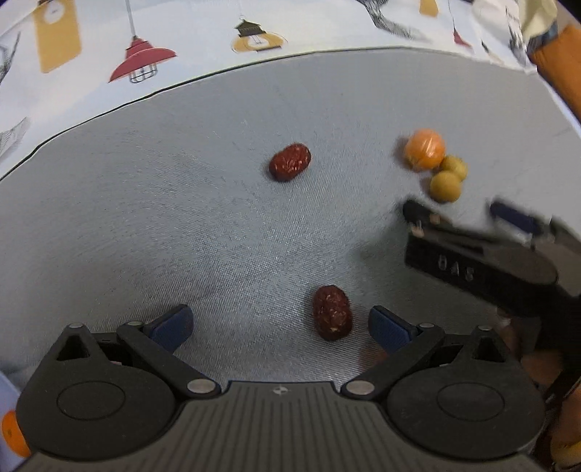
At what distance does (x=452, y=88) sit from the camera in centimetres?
27.2

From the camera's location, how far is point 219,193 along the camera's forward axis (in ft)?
0.586

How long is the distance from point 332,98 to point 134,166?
18.5cm

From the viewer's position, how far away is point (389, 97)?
23.9cm

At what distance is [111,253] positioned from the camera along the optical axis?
6.10 inches

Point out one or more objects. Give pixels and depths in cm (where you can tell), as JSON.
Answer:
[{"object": "orange", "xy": [13, 432]}, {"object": "dark red date", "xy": [331, 312], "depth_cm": 14.1}]

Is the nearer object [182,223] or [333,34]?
[182,223]

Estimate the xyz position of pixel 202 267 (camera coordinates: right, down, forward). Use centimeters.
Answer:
(-4.9, 1.5, 15.8)

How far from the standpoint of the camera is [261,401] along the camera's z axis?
55 mm

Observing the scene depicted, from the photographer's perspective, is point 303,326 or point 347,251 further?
point 347,251

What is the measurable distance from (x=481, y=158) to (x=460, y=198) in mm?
80

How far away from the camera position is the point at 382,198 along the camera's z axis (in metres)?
0.188

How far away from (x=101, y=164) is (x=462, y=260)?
26.1 centimetres

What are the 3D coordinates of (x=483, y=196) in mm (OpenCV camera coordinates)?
(188, -43, 200)

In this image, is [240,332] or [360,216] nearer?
[240,332]

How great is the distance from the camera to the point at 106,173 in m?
0.178

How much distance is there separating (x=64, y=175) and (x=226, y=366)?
0.208 meters

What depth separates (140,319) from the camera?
0.467ft
